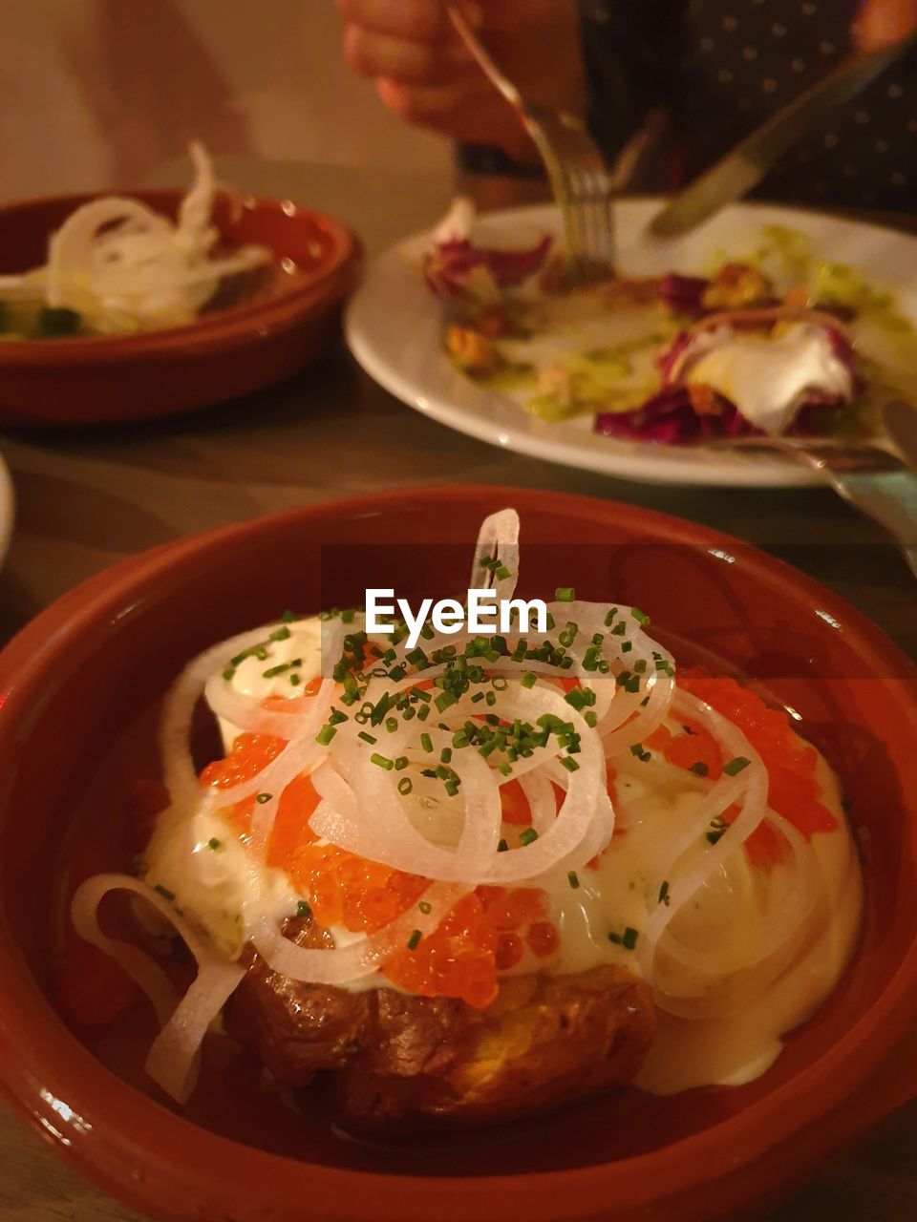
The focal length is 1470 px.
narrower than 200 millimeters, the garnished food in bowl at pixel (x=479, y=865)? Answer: Yes
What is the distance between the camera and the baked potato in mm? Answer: 239
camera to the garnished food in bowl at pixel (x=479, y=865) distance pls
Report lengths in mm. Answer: 247
